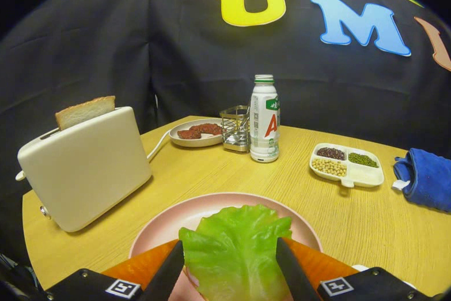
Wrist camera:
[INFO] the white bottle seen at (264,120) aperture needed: 0.060 metres
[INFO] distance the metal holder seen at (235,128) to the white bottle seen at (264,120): 0.097 metres
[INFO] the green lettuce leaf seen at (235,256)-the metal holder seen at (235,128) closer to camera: The green lettuce leaf
